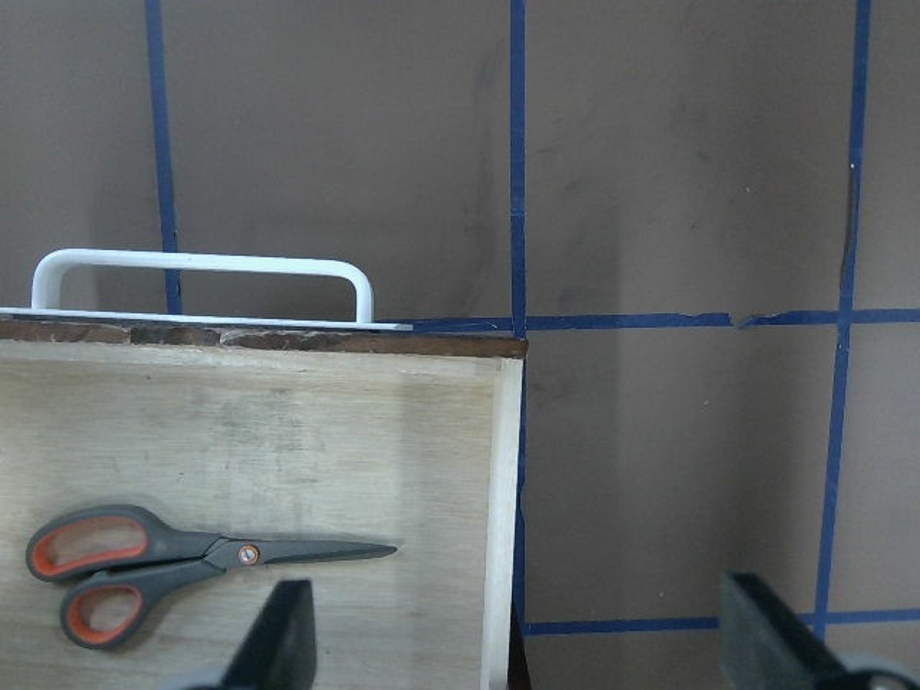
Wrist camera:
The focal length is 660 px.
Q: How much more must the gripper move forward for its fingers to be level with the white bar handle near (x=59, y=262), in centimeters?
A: 17.5
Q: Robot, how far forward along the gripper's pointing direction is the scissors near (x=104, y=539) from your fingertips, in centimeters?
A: 19.9
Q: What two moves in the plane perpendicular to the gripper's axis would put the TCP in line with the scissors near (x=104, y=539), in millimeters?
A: left: 209, then down: 67
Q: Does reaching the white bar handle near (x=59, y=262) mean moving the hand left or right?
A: left
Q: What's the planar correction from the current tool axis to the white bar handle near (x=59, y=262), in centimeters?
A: left: 21.1, then up: 8.4
